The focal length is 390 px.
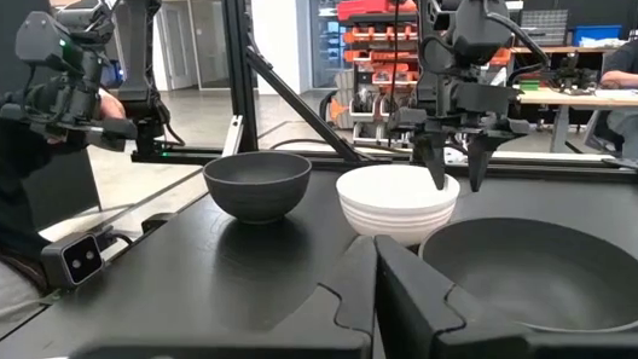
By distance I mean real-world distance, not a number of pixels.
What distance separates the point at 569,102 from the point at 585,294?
1.975m

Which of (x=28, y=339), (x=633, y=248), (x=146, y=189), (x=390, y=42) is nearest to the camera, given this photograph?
(x=28, y=339)

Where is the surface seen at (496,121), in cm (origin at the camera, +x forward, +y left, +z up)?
(47.2, -21.8, 7.2)

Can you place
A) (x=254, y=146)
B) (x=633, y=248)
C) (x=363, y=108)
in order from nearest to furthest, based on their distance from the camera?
(x=633, y=248), (x=254, y=146), (x=363, y=108)

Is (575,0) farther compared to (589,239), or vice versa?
(575,0)

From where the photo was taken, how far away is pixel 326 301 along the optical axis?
0.218 ft

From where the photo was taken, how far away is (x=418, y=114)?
0.474 m

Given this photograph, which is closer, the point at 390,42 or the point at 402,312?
the point at 402,312

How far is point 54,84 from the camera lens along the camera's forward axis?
47.7 cm

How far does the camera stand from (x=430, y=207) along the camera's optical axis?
41.0 centimetres

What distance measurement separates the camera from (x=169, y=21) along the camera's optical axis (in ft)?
15.623

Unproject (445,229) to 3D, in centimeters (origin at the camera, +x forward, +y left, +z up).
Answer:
(31.6, -10.4, -4.1)

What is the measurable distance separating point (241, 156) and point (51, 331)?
0.322 m

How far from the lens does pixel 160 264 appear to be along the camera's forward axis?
1.471ft

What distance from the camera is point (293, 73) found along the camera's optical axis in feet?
16.316

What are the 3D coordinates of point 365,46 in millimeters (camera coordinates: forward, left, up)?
(2187, -263, 747)

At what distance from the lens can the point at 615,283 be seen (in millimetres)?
266

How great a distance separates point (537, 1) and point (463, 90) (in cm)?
370.5

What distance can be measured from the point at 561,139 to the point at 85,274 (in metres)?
2.601

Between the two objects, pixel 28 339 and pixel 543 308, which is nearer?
pixel 543 308

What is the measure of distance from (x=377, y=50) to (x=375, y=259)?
2.239m

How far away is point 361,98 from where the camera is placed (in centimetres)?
238.0

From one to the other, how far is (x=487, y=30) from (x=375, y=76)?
1903mm
